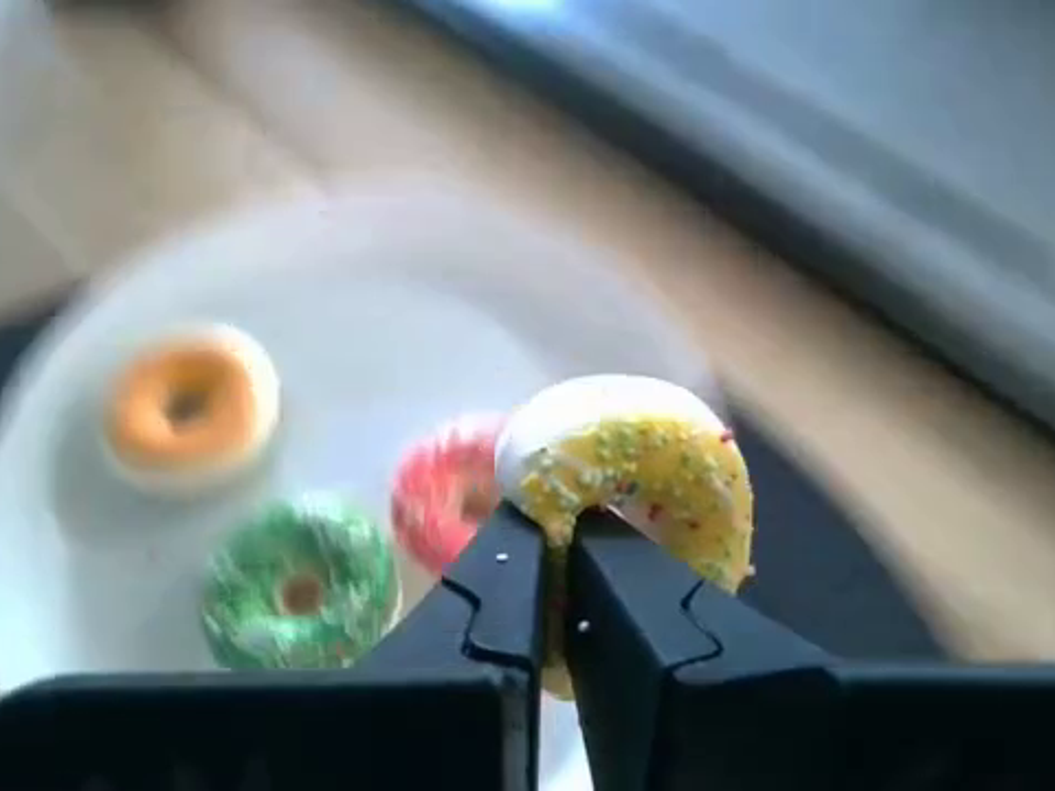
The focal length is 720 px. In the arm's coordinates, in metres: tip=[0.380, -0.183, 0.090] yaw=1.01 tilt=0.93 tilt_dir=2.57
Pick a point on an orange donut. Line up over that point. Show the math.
Orange donut: pixel (192, 407)
Spot straight below the gripper: (554, 520)
Offset right in the picture ≈ -0.095 m
Offset up in the picture ≈ 0.064 m
Picture right, in the arm's axes = (cos(yaw), sin(yaw)) = (cos(1.01), sin(1.01)) = (0.532, 0.847)
Picture up, in the arm's axes = (-sin(yaw), cos(yaw)) = (-0.847, 0.532)
Move = offset right × picture right + offset up × picture up = -0.095 × (0.532, 0.847) + 0.064 × (-0.847, 0.532) = (-0.105, -0.046) m
Goal = tip + move = (0.380, -0.183) + (-0.105, -0.046) = (0.275, -0.229) m
Length of the move = √((-0.105)² + (-0.046)²) = 0.115 m
Lined up before moving (within 0.02 m)? 0.115 ≥ 0.02, so no
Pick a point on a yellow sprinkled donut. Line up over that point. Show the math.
Yellow sprinkled donut: pixel (656, 475)
Spot straight below the gripper: (554, 520)
Offset right in the picture ≈ 0.012 m
Offset up in the picture ≈ 0.000 m
Picture right, in the arm's axes = (cos(yaw), sin(yaw)) = (cos(1.01), sin(1.01)) = (0.532, 0.847)
Picture up, in the arm's axes = (-sin(yaw), cos(yaw)) = (-0.847, 0.532)
Move = offset right × picture right + offset up × picture up = 0.012 × (0.532, 0.847) + 0.000 × (-0.847, 0.532) = (0.006, 0.010) m
Goal = tip + move = (0.380, -0.183) + (0.006, 0.010) = (0.386, -0.173) m
Length of the move = √(0.006² + 0.010²) = 0.012 m
Lined up before moving (within 0.02 m)? 0.012 < 0.02, so yes
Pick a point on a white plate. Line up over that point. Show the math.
White plate: pixel (62, 440)
Spot straight below the gripper: (554, 520)
Offset right in the picture ≈ -0.130 m
Offset up in the picture ≈ 0.055 m
Picture right, in the arm's axes = (cos(yaw), sin(yaw)) = (cos(1.01), sin(1.01)) = (0.532, 0.847)
Picture up, in the arm's axes = (-sin(yaw), cos(yaw)) = (-0.847, 0.532)
Move = offset right × picture right + offset up × picture up = -0.130 × (0.532, 0.847) + 0.055 × (-0.847, 0.532) = (-0.116, -0.081) m
Goal = tip + move = (0.380, -0.183) + (-0.116, -0.081) = (0.264, -0.264) m
Length of the move = √((-0.116)² + (-0.081)²) = 0.141 m
Lined up before moving (within 0.02 m)? 0.141 ≥ 0.02, so no
